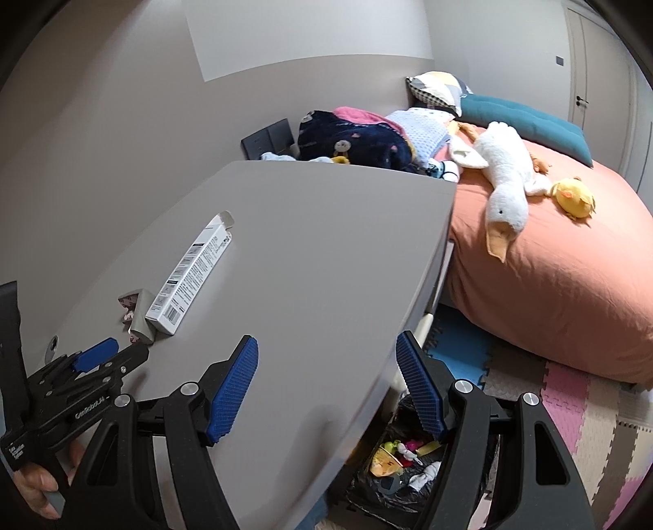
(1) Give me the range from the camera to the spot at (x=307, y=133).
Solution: Depth: 58.8 centimetres.
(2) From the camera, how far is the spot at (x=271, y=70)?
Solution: I'd say 49.4 centimetres.
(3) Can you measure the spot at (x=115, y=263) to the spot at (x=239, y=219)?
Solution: It's about 27.5 centimetres.
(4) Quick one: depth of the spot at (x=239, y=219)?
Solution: It's roughly 32.8 centimetres from the lens.
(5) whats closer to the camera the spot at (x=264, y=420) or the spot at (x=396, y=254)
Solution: The spot at (x=264, y=420) is the nearer one.
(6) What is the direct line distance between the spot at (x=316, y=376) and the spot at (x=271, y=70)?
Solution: The distance is about 71.5 centimetres.
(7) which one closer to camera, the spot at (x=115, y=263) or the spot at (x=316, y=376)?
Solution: The spot at (x=316, y=376) is nearer the lens.
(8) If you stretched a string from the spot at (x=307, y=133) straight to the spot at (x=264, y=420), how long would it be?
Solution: Somewhere around 64.6 centimetres.
